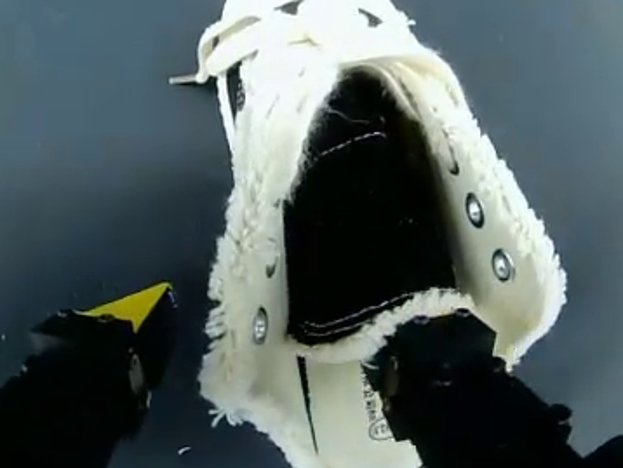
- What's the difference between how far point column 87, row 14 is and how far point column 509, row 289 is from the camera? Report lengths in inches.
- Point column 87, row 14 sits 3.3 inches further back.
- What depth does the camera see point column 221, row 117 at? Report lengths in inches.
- 6.7 inches, roughly.
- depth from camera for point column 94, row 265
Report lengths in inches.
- 6.5 inches, roughly.
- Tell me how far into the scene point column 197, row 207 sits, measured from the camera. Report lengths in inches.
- I'd say 6.7 inches.
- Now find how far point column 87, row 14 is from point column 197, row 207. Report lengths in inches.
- It's about 5.7 inches.
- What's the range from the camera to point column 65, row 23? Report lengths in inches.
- Point column 65, row 23 sits about 6.5 inches away.
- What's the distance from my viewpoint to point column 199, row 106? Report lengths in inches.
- Around 6.7 inches.
